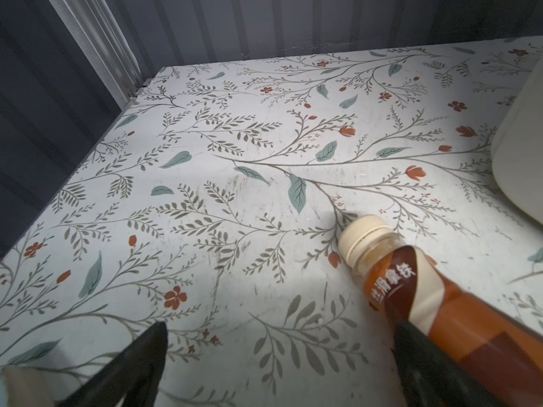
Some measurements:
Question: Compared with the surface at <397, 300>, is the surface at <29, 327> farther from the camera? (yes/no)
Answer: Yes

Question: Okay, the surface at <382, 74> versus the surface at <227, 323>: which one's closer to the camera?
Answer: The surface at <227, 323>

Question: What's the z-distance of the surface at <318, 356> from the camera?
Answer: 122 mm

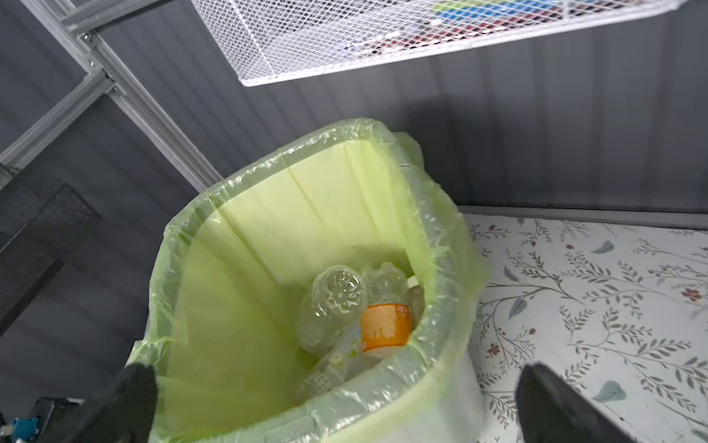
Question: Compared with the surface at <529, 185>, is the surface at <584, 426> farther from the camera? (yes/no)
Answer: No

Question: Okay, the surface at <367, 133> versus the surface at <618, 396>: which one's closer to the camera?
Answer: The surface at <367, 133>

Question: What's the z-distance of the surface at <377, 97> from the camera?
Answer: 527 mm

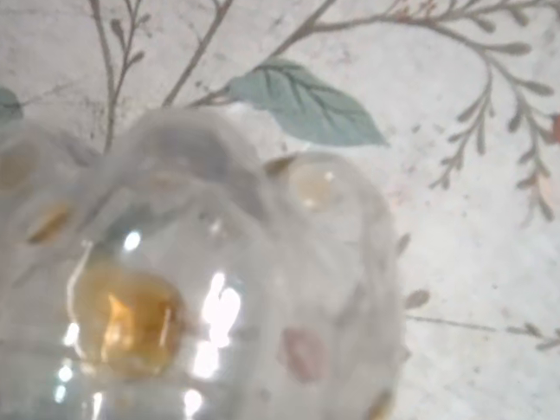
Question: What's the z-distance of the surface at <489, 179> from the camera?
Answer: 129 mm

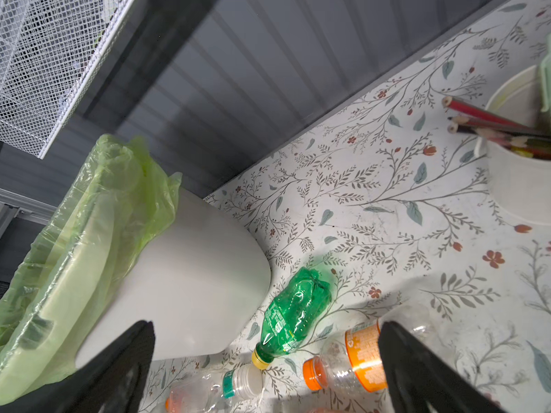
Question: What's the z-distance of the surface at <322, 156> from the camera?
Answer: 455 mm

